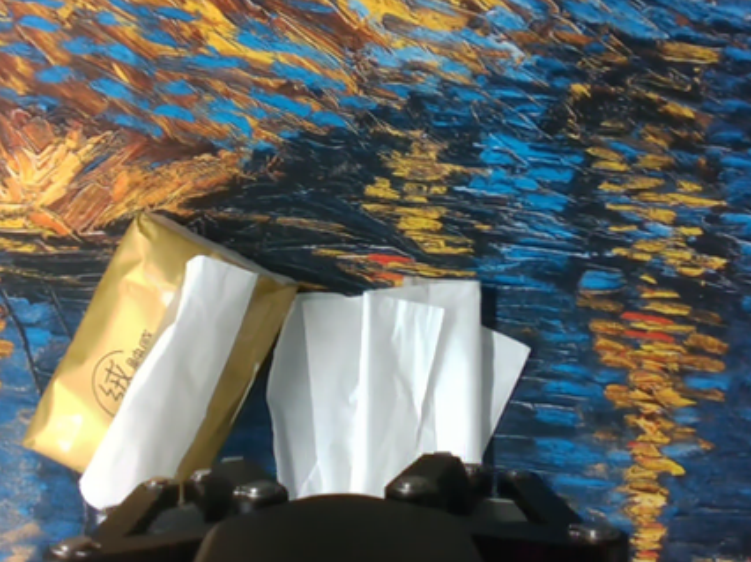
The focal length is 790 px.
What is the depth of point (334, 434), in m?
0.419
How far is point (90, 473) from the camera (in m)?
0.376
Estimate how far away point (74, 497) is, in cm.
44.5
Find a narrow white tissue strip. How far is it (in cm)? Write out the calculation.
Pixel: (152, 432)
Opposite edges: (137, 372), (207, 406)
Size in the image = √((207 - 137)² + (406 - 372)²) = 78 px
True size ≈ 3.7 cm
Depth = focal length · true size / size in the image = 790 · 3.7 / 78 = 37.5 cm
